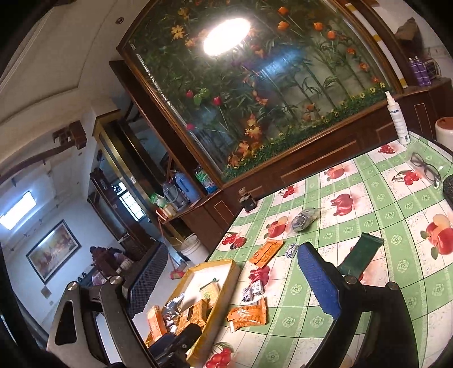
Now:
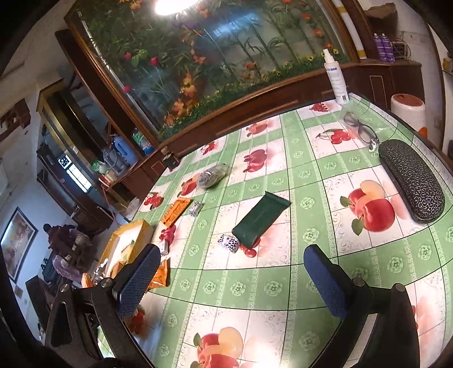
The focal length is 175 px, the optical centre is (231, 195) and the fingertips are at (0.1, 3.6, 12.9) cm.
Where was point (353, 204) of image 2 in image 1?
[430, 236]
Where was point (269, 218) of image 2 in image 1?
[369, 255]
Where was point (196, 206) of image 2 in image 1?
[293, 248]
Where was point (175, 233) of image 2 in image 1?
[270, 274]
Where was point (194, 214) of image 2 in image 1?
[291, 255]
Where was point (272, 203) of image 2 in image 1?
[369, 243]
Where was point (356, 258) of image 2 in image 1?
[435, 277]
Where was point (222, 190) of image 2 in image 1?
[316, 233]
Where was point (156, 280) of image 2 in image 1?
[253, 318]
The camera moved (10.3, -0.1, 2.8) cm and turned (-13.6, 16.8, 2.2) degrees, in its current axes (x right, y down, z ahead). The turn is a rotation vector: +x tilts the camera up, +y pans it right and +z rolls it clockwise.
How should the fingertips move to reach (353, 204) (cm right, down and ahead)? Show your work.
In image 1: (430, 236)
Lens distortion: too large to triangulate
Depth by eye ~ 19.7 cm
Right of the camera ~ 16.9 cm
Down from the camera ~ 1.3 cm
Offset = (right, down, depth) - fingertips = (16.9, 1.3, 19.7) - (0.1, 3.6, 12.9) = (16.8, -2.3, 6.8) cm
Between the fingers? no
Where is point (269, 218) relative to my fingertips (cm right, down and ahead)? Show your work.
In image 1: (369, 255)
Lens distortion: too large to triangulate
Depth by eye ~ 25.8 cm
Right of the camera ~ 5.8 cm
Down from the camera ~ 3.5 cm
Offset = (right, down, depth) - fingertips = (5.8, 3.5, 25.8) - (0.1, 3.6, 12.9) = (5.7, -0.1, 12.9) cm
Between the fingers? no
